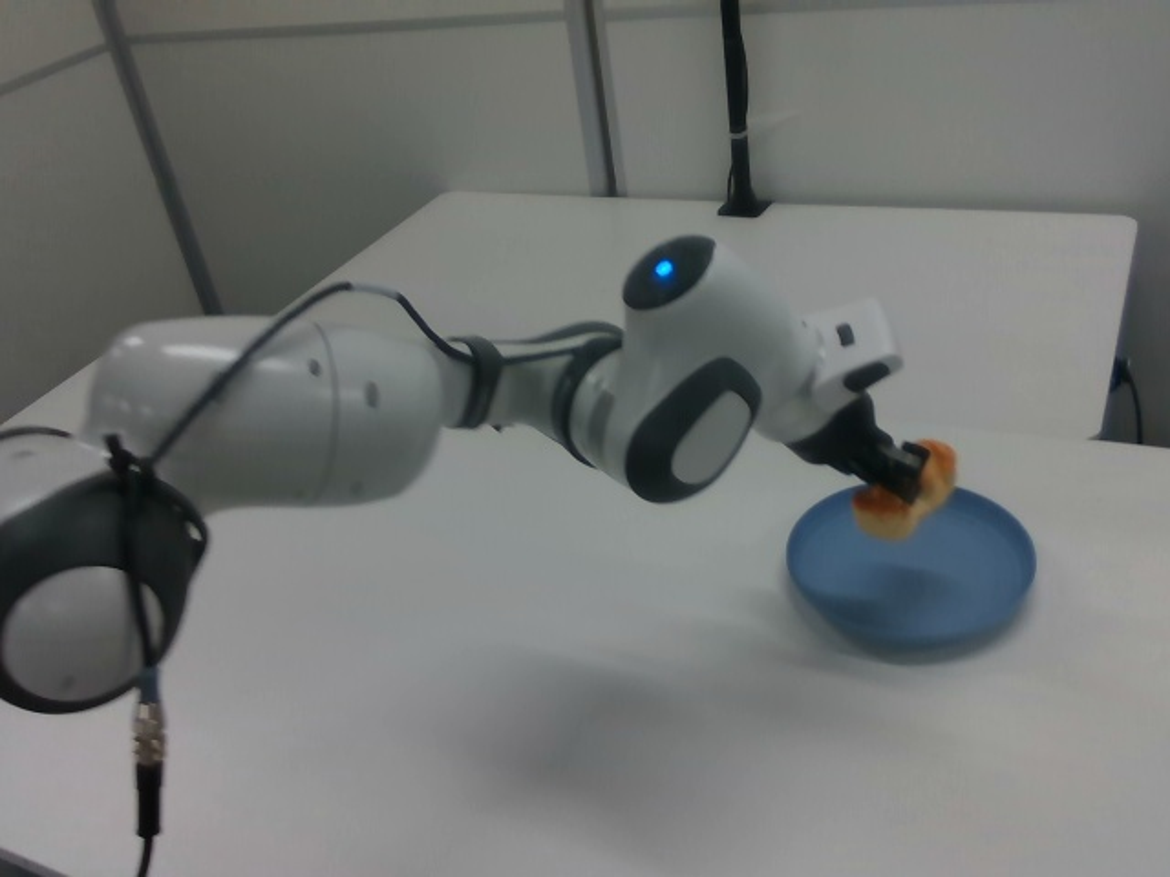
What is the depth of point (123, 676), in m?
0.520
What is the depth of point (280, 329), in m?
0.601
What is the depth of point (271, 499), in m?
0.608
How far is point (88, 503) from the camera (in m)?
0.516
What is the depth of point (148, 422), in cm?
55.4
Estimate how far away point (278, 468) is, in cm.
58.9
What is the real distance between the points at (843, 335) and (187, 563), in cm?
48.0
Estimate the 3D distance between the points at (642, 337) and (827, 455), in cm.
20.7
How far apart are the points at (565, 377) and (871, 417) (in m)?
0.241
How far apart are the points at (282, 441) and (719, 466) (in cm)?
30.4
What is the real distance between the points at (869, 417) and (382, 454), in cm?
40.7
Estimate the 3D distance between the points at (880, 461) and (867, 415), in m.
0.044
